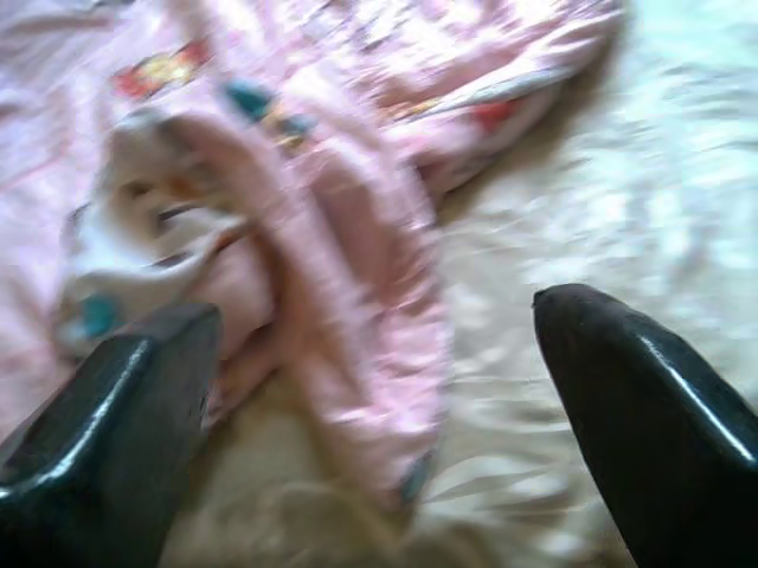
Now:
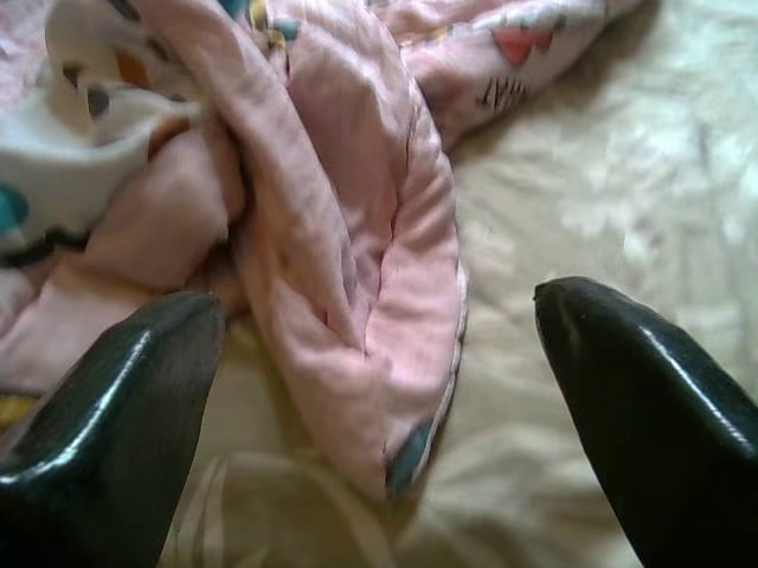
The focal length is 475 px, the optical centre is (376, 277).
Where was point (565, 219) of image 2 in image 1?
[530, 278]
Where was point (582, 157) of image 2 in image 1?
[544, 216]
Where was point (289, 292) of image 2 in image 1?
[320, 362]
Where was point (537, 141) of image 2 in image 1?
[507, 200]
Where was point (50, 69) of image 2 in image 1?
[115, 186]
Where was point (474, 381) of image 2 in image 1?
[457, 422]
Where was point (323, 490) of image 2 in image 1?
[350, 507]
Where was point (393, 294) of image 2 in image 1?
[395, 355]
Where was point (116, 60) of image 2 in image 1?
[167, 178]
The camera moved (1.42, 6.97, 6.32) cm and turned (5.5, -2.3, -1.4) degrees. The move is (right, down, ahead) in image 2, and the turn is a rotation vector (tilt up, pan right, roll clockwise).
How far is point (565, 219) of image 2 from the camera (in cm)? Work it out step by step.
In image 1: (530, 278)
Lens distortion: small
Without the rotation = (530, 278) rotated by (-5.5, 2.3, 1.4) degrees = (552, 328)
Disparity in y = 328 - 219 = 109 px
Pixels from centre = 328 - 277 = 51 px
Depth = (focal length · move down - pixels from centre · move ahead) / disparity = (475 · 6.97 - 51 · 6.32) / 109 = (3310.75 - 322.32) / 109 = 2988.43 / 109 = 27.4 cm
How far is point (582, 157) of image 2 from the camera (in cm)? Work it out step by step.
In image 1: (544, 216)
Lens distortion: small
Without the rotation = (544, 216) rotated by (-5.5, 2.3, 1.4) degrees = (565, 266)
Disparity in y = 266 - 157 = 109 px
Pixels from centre = 266 - 277 = -11 px
Depth = (focal length · move down - pixels from centre · move ahead) / disparity = (475 · 6.97 - (-11) · 6.32) / 109 = (3310.75 - (-69.52)) / 109 = 3380.27 / 109 = 31.0 cm
